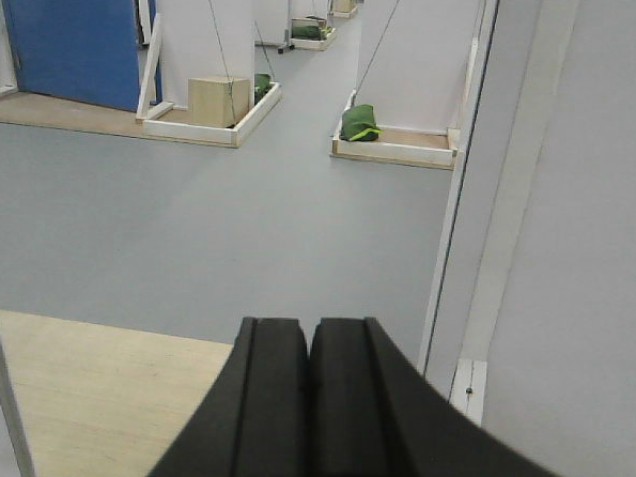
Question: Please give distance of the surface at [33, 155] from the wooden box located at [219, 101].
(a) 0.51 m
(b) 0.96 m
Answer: (b)

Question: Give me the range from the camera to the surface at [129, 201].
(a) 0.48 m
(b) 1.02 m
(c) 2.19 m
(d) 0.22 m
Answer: (c)

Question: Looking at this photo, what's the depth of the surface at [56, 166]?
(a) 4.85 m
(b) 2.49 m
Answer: (b)

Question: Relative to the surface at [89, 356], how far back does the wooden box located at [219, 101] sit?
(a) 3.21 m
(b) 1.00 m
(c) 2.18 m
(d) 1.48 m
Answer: (d)

